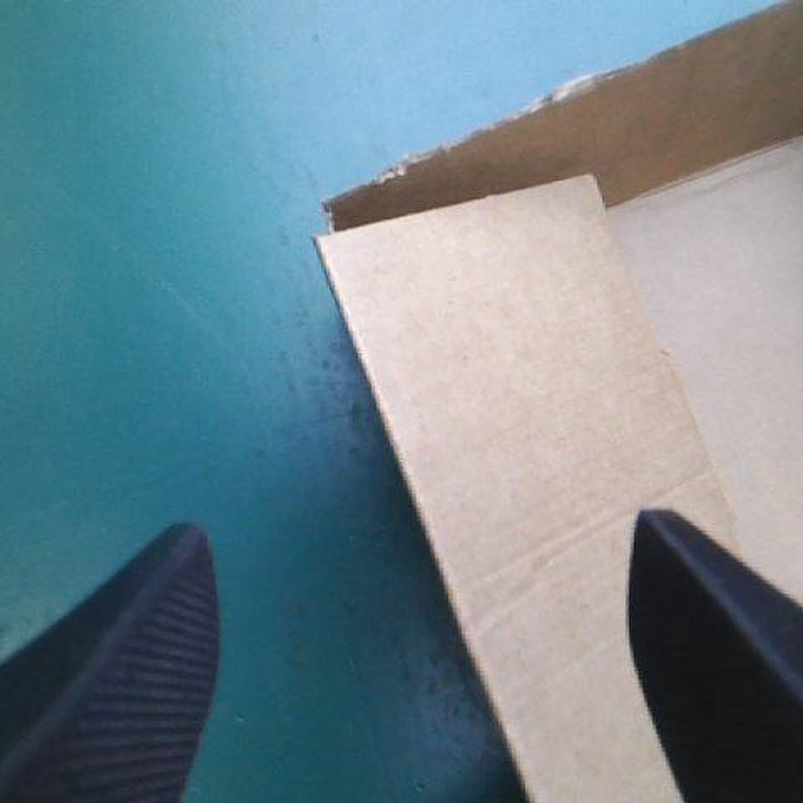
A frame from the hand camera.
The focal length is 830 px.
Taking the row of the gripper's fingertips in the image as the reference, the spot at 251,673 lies below it.
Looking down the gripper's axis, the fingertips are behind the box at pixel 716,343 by 19.9 cm.
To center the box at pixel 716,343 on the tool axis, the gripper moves 11.6 cm to the right and 3.5 cm down.
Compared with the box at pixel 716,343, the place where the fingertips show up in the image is lower.
